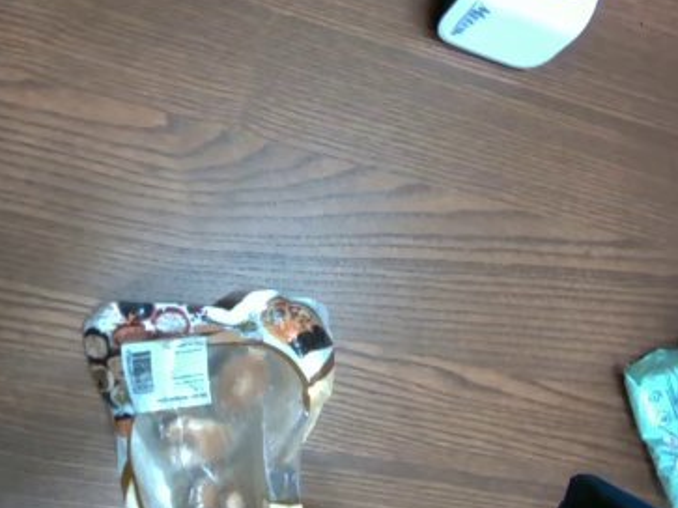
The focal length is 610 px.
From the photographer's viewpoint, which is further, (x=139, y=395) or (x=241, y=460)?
(x=241, y=460)

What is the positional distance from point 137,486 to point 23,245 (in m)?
0.16

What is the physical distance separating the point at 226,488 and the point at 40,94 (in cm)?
26.5

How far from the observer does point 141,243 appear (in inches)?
14.22

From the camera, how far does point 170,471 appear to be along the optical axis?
0.35 metres

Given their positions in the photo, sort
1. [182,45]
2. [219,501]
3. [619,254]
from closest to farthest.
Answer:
[219,501] < [182,45] < [619,254]

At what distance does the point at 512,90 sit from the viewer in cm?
47.5

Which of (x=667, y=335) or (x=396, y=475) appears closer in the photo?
(x=396, y=475)

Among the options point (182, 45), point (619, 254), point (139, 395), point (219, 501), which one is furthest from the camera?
point (619, 254)

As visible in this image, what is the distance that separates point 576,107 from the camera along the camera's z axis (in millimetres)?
495

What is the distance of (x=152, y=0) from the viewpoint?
38.3cm

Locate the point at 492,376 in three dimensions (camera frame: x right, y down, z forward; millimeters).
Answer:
(106, 87, 439)

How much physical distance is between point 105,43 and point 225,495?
29.0 cm

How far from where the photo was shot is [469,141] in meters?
0.46

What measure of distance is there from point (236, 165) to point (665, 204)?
0.35 metres

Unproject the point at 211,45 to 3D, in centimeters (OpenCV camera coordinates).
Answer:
(-8.3, -13.5, 39.4)

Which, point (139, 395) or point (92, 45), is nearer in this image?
point (139, 395)

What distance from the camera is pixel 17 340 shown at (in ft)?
1.08

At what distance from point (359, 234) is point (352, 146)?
6.0cm

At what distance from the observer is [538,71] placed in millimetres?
486

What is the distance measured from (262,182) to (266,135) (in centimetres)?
3.1

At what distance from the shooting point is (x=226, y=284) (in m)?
0.38

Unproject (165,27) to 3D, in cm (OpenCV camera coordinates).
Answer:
(-11.2, -14.5, 38.4)
